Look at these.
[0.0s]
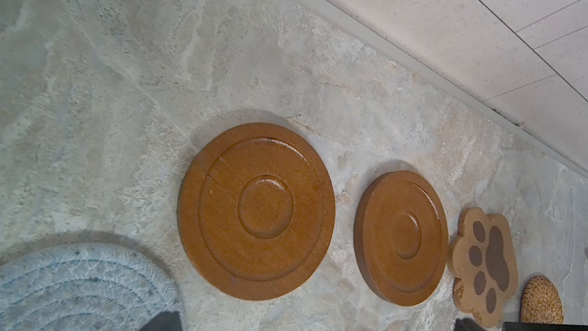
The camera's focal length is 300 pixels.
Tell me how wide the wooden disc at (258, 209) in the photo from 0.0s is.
108 millimeters
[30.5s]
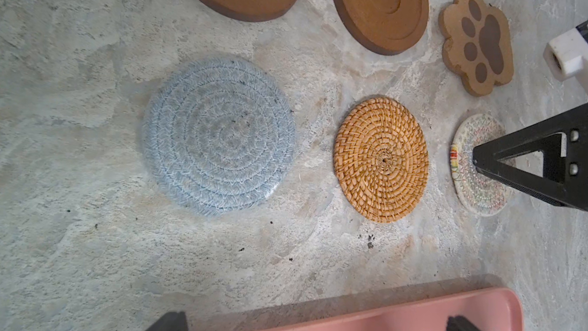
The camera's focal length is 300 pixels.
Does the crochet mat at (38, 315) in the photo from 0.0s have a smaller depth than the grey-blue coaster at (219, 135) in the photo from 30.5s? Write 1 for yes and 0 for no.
1
